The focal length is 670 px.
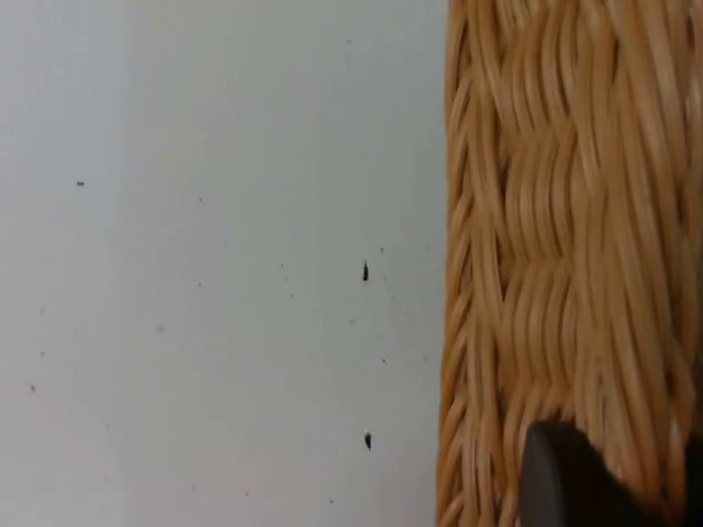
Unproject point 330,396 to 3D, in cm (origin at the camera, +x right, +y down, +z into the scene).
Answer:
(-0.8, 3.7, 20.5)

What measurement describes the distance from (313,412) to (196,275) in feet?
0.177

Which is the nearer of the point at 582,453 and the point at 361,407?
the point at 582,453

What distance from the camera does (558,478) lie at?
0.308 feet

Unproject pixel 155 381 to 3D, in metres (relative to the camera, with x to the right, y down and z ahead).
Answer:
(-0.055, 0.029, 0.185)

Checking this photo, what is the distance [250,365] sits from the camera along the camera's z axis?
0.195 metres

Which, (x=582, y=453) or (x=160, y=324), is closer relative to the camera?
(x=582, y=453)

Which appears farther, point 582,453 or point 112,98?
point 112,98

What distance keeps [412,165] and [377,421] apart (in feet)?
0.269

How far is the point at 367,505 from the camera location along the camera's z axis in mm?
211

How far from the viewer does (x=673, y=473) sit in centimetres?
9.4

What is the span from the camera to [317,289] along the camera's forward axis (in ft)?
0.665

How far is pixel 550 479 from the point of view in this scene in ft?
0.316

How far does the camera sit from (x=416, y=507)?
0.218 metres

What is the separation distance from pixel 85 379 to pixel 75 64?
0.082 m

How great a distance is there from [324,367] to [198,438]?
0.136 ft

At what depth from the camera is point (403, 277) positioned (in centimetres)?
21.5

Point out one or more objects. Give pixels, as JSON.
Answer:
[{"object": "basket", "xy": [560, 253]}]
